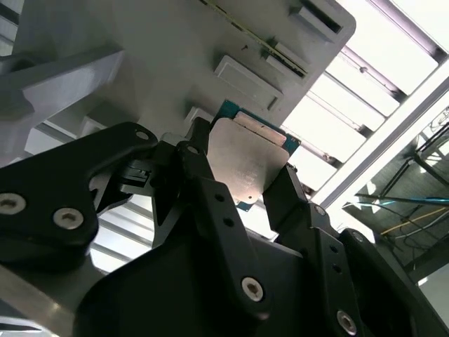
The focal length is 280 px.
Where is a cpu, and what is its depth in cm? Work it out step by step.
Location: (247, 157)
Edges: (209, 130), (274, 178)
Size in the image = √((274 - 209)² + (178 - 130)²) = 81 px
Real size ≈ 4.4 cm
Distance = focal length × real size / size in the image = 280 × 4.4 / 81 = 15.2 cm
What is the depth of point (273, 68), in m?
0.22
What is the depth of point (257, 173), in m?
0.15
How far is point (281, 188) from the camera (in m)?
0.14
